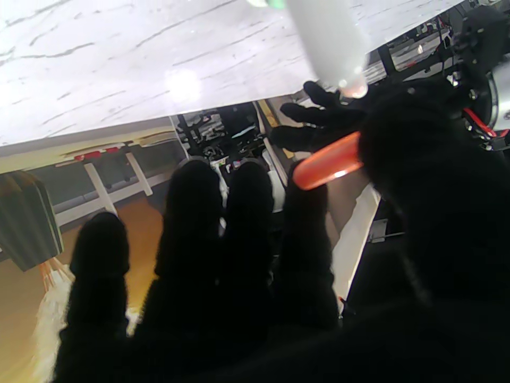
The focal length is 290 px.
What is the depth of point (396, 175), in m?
0.063
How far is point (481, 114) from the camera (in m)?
0.277
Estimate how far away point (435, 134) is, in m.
0.063
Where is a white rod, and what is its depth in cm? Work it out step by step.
Pixel: (130, 155)
Edges: (128, 151), (150, 194)
Apparent size = sqrt((150 - 128)^2 + (194 - 151)^2) = 48 px
Actual size: about 13.2 cm
Distance = focal length * actual size / apparent size = 290 * 13.2 / 48 = 79.8 cm
